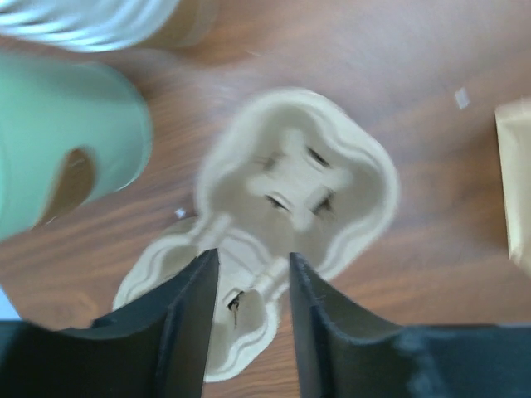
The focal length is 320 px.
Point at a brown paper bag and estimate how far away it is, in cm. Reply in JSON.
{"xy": [513, 116], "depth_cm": 22.1}
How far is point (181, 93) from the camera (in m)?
0.249
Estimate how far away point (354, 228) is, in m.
0.195
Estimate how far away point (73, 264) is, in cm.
31.2
